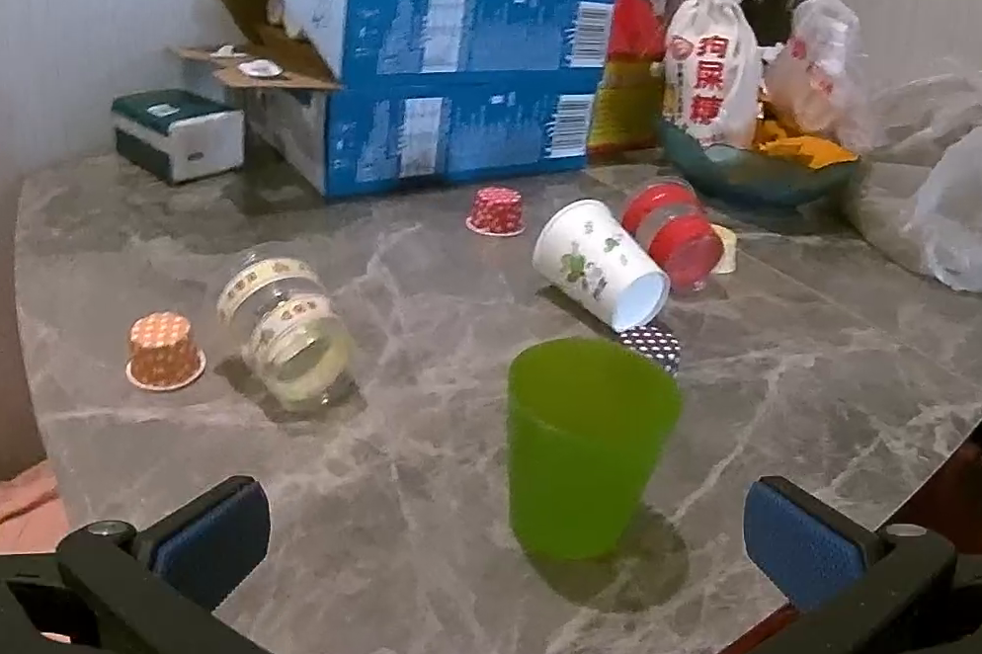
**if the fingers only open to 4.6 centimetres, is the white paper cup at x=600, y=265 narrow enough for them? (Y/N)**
N

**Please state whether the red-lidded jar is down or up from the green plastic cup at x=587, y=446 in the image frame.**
up

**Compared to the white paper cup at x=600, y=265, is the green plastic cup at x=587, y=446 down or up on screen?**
down

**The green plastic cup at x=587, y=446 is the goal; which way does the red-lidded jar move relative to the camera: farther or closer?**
closer

